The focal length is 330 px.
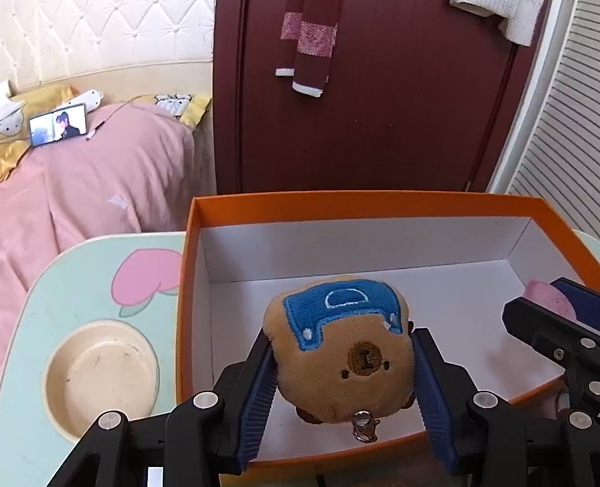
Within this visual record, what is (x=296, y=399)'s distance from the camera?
3.77 inches

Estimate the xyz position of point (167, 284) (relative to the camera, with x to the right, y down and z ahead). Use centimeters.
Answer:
(-8.7, 2.6, 20.5)

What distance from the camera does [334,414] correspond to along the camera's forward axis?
0.302 ft

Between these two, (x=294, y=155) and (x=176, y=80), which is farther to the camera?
(x=294, y=155)

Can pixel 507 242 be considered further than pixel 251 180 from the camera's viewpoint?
No

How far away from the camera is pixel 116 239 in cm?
23.1

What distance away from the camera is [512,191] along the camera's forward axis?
80.4 centimetres

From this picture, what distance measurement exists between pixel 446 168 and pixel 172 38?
2.627 ft

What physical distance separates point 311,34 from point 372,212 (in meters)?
0.55

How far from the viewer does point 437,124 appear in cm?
78.1

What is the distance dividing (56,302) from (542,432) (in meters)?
0.26

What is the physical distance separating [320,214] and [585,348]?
14.3cm

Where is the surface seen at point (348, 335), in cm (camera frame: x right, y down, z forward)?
(1.4, 2.8, 9.7)

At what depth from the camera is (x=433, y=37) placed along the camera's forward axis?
0.63 meters

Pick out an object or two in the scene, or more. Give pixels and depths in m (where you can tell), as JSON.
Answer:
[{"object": "pink bed", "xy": [19, 215]}, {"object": "cream bowl", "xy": [101, 380], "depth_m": 0.160}, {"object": "orange box", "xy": [187, 301], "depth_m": 0.128}, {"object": "mint-green table", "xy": [73, 280], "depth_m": 0.198}, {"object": "plush toy", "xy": [344, 355], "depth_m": 0.094}]

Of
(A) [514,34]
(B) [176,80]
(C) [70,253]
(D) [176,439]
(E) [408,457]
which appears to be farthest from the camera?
(B) [176,80]

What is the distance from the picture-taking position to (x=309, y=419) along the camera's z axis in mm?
98

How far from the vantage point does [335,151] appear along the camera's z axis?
83.9 centimetres
